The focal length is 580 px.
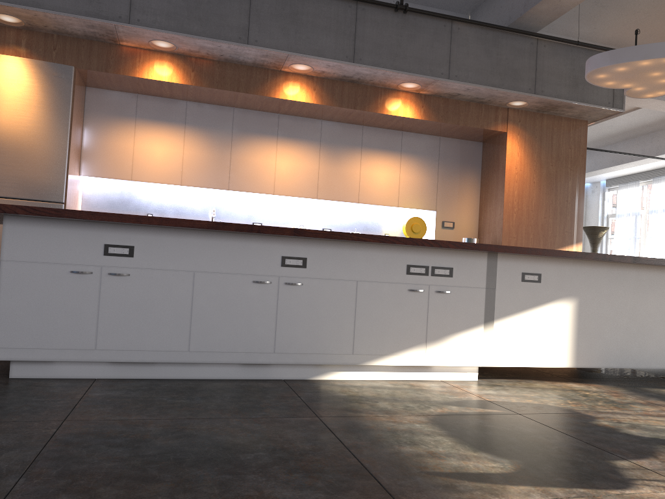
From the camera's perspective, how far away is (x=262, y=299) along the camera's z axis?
3.60 m

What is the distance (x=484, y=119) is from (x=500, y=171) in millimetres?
619

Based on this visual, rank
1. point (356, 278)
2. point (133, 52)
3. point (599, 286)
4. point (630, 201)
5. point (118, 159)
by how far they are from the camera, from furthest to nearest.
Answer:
point (630, 201)
point (118, 159)
point (133, 52)
point (599, 286)
point (356, 278)

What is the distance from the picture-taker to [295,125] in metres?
6.37

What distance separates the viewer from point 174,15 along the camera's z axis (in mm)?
5016

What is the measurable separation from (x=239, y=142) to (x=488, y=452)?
15.5ft

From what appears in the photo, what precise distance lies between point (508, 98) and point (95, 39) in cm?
415

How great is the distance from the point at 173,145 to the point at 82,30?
1.34 metres

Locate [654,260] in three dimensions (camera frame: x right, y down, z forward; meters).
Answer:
(2.25, -0.01, 4.35)

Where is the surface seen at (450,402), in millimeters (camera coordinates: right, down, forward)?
(532, 798, 3270)

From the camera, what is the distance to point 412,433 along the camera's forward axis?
2.55m

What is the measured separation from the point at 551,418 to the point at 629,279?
1899 millimetres

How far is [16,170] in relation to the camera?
5019 millimetres

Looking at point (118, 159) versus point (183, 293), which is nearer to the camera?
point (183, 293)

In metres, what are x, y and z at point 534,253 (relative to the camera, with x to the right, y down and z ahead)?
(1.25, -0.06, 4.04)

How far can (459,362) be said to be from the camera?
13.1ft

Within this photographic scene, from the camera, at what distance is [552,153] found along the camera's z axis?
6696 mm

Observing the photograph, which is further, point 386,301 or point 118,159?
point 118,159

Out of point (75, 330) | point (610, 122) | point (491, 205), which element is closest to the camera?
point (75, 330)

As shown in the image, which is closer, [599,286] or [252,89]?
[599,286]

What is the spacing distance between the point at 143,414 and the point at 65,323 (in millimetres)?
1008

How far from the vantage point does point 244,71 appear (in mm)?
5675

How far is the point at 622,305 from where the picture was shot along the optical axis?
14.5 feet
